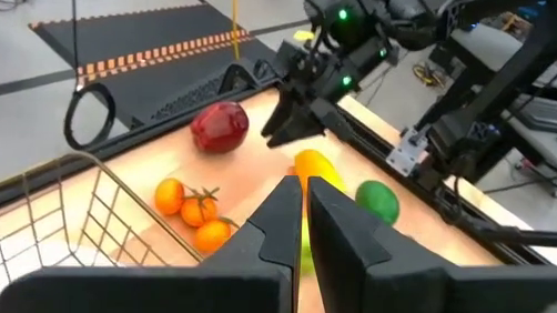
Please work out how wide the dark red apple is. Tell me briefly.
I'd put it at 3.4 in.
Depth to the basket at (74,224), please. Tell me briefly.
Roughly 15.8 in from the viewpoint.
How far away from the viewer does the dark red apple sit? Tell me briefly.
It's roughly 21.0 in from the lens.
